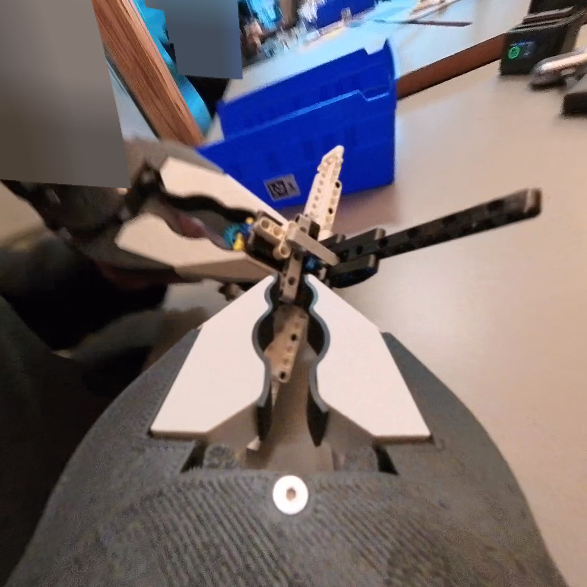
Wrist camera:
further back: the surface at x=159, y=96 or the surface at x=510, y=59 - The surface at x=159, y=96
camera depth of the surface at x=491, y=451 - 6 cm
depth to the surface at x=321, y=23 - 140 cm
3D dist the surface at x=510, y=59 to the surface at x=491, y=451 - 57 cm
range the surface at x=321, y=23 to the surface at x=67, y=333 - 178 cm
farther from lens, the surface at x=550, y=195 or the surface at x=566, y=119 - The surface at x=566, y=119
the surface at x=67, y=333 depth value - 30 cm
